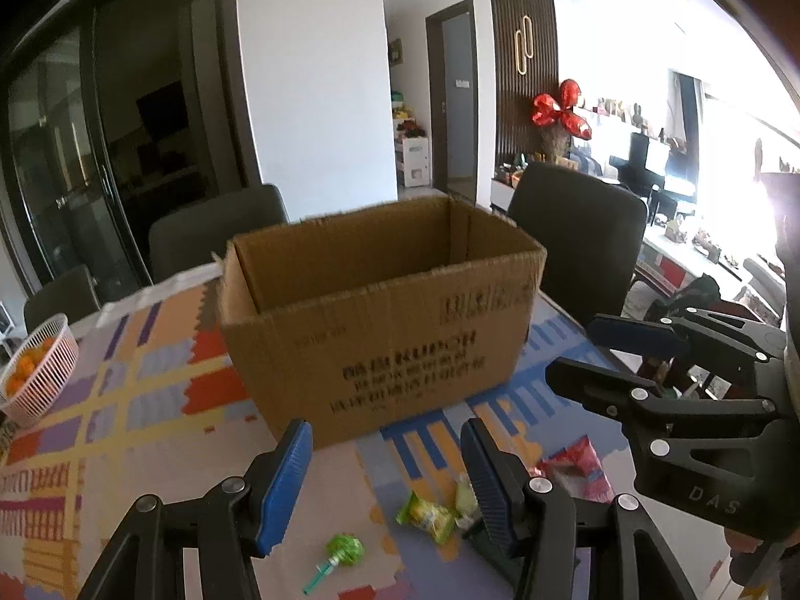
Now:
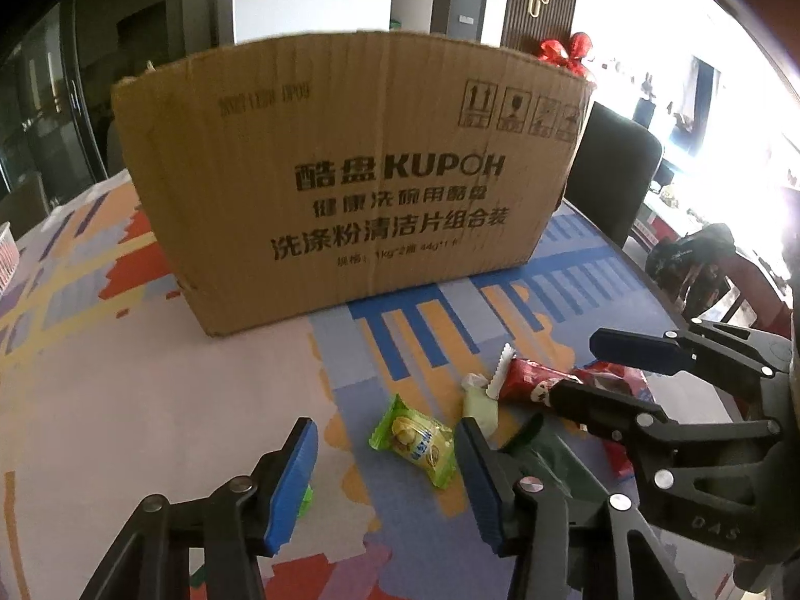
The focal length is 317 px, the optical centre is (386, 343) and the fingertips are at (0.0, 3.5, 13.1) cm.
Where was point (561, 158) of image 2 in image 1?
[521, 315]
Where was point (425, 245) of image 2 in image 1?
[428, 391]
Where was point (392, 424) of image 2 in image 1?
[409, 509]
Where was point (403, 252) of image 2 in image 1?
[413, 397]
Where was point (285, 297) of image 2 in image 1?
[339, 430]
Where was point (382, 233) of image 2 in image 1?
[398, 391]
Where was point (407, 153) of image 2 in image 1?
[409, 349]
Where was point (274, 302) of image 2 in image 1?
[332, 433]
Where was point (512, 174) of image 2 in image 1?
[483, 338]
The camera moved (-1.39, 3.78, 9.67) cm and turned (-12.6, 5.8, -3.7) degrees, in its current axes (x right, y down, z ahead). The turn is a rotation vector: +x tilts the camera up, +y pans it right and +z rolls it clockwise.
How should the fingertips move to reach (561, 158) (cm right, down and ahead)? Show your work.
In image 1: (521, 315)
Lens distortion: too large to triangulate
Estimated depth ≈ 13.9 cm
Right of the camera ≈ 10.1 cm
Down from the camera ≈ -10.7 cm
From the fingertips = (right, down, depth) - fingertips = (10.1, -10.7, 13.9) - (0.0, 3.5, 13.1) = (10.1, -14.2, 0.8) cm
Would the fingertips close on that exact spot? no
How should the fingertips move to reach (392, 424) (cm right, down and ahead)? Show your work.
In image 1: (409, 509)
Lens distortion: too large to triangulate
Estimated depth ≈ 13.4 cm
Right of the camera = (x - centre x) × depth / focal length = (392 - 386) × 13.4 / 317 = 0.3 cm
Down from the camera = (y - centre y) × depth / focal length = (424 - 343) × 13.4 / 317 = 3.4 cm
From the fingertips = (right, down, depth) - fingertips = (0.3, 3.4, 13.4) - (0.0, 3.5, 13.1) = (0.3, -0.1, 0.3) cm
Would the fingertips close on that exact spot? yes
